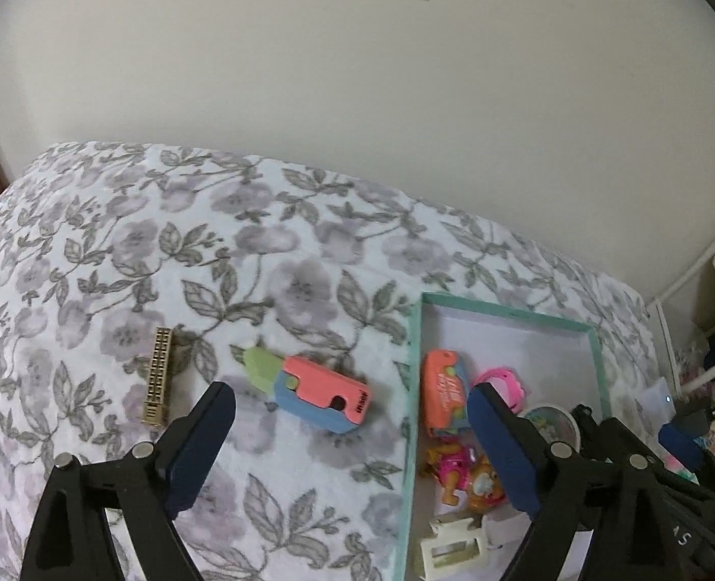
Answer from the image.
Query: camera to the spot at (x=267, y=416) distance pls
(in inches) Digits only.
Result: 9
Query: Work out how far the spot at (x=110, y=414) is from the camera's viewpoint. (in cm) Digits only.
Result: 18
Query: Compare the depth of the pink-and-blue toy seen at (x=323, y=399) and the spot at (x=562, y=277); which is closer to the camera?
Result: pink-and-blue toy seen at (x=323, y=399)
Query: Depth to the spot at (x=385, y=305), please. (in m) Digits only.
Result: 0.29
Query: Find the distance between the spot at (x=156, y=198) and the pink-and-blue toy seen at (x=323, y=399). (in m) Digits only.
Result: 0.32
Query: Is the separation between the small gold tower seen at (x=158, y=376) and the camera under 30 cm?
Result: yes
